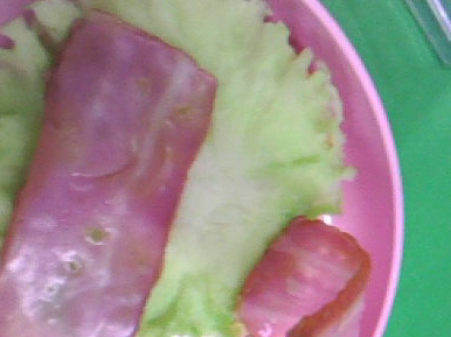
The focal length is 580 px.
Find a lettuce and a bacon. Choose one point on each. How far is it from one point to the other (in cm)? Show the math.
Lettuce: at (270, 167), depth ≈ 19.0 cm
Bacon: at (130, 100), depth ≈ 16.3 cm
Gap in the image plane ≈ 4.1 cm
Depth gap = 19.0 − 16.3 = 2.7 cm
Straight-line distance = √(gap in the image plane² + depth gap²) = √(4.1² + 2.7²) = 4.9 cm
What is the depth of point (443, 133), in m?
0.243
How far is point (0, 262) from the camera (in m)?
0.161
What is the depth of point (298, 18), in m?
0.176
